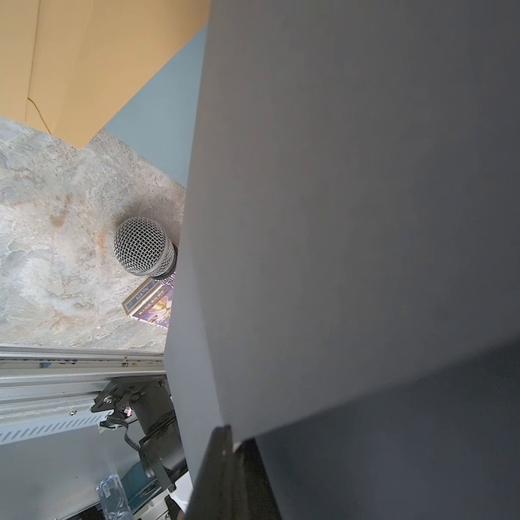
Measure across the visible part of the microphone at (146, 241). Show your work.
Physical size ≈ 4.8 cm
Endpoints: (140, 275), (151, 220)
Size in pixels = √((151 − 140)² + (275 − 220)²) = 56 px
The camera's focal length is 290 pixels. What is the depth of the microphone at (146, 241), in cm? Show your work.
Depth = focal length × physical size ÷ size in pixels = 290 × 4.8 ÷ 56 = 24.9 cm
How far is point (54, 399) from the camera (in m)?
0.39
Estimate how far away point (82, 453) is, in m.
0.56
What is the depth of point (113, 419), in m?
0.53
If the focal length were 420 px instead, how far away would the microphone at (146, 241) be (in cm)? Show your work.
Depth = focal length × physical size ÷ size in pixels = 420 × 4.8 ÷ 56 = 36.0 cm
